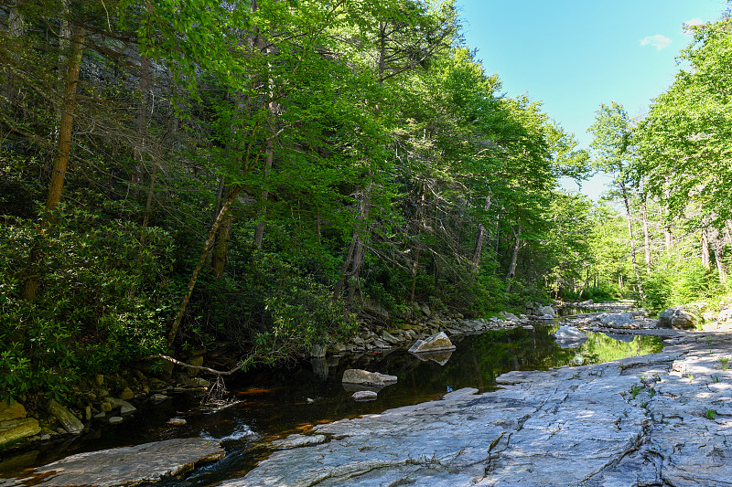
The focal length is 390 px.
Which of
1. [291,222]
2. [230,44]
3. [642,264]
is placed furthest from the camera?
[642,264]

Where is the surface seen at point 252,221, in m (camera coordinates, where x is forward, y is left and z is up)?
(10.52, 3.10, 0.60)

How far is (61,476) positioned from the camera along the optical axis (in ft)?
14.2

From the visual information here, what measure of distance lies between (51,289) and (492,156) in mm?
18849

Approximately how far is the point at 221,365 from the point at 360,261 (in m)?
6.85

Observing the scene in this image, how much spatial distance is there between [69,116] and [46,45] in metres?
1.26

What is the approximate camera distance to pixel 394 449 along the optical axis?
14.9ft

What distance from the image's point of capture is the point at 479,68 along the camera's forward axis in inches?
1275

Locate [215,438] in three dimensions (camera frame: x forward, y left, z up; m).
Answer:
(5.89, 2.29, -2.96)

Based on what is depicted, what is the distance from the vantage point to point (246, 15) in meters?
4.73

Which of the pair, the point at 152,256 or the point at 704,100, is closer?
the point at 152,256

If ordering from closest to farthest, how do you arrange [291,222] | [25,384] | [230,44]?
[25,384]
[230,44]
[291,222]

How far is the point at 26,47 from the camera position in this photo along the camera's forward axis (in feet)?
18.5

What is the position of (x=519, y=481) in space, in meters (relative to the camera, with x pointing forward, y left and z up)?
(3.25, -1.29, -2.00)

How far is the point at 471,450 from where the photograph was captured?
13.8 ft

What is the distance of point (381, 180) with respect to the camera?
12438mm

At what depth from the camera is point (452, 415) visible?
19.9 ft

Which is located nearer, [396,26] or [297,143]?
[297,143]

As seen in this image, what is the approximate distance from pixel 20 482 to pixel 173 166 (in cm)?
673

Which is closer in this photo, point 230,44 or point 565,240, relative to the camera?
point 230,44

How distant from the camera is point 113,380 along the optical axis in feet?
26.7

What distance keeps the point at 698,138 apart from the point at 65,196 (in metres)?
19.6

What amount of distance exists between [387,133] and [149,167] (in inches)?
249
